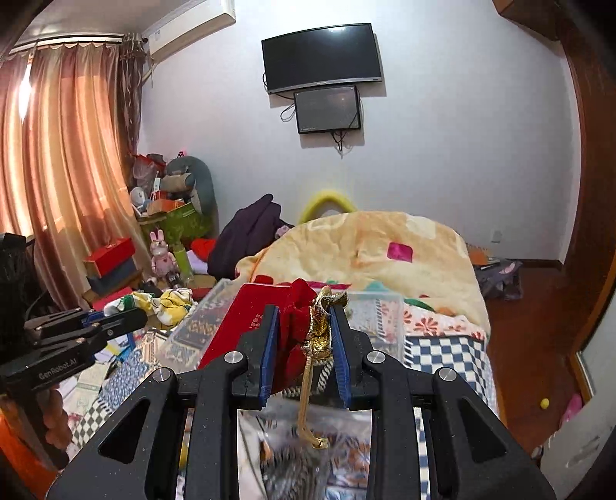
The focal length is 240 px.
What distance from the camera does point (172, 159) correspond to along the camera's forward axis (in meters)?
1.762

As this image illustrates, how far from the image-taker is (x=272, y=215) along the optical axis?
1.036 metres

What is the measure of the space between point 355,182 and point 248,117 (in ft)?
2.889

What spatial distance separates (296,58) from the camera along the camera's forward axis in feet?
3.678

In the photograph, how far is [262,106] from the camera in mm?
1403

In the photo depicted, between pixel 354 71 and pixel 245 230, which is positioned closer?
pixel 245 230

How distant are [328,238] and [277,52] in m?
1.323

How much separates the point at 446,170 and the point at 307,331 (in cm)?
159.7

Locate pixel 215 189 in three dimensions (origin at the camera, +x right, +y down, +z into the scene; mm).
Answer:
(-693, -537, 1790)

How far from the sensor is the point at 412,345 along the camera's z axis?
0.909ft

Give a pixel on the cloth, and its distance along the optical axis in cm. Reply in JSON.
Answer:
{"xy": [165, 301], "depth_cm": 18.7}

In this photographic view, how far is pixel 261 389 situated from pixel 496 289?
1563 millimetres

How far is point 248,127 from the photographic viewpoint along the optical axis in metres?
1.501

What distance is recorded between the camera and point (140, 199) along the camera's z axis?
63.38 inches

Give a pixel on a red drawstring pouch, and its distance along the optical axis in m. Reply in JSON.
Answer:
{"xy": [246, 315], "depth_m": 0.141}

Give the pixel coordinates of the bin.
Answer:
(379,307)

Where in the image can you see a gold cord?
[308,389]

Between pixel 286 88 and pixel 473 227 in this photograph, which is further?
pixel 473 227

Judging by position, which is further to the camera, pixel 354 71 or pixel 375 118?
pixel 375 118

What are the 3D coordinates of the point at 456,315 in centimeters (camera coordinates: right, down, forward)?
(35.2, 13.6, 44.5)

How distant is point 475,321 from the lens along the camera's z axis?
16.99 inches
